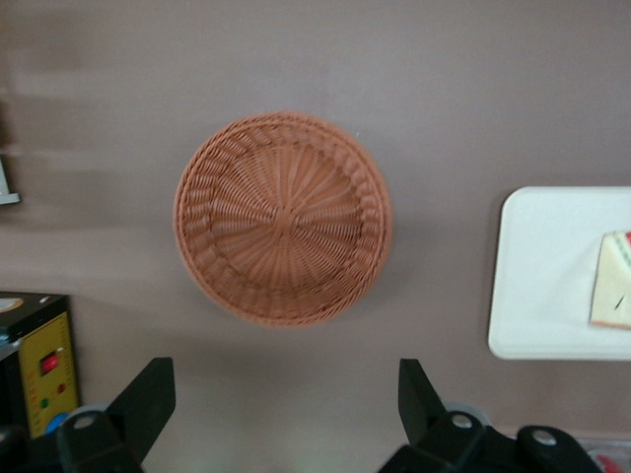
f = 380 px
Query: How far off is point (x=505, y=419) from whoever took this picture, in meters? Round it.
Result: 0.63m from the camera.
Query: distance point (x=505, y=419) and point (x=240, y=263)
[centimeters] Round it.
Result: Around 50cm.
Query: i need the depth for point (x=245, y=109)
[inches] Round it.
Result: I'd estimate 21in.
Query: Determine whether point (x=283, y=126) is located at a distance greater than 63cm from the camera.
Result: nope
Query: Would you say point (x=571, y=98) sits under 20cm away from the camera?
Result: nope
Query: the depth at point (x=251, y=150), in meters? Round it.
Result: Around 0.53m.
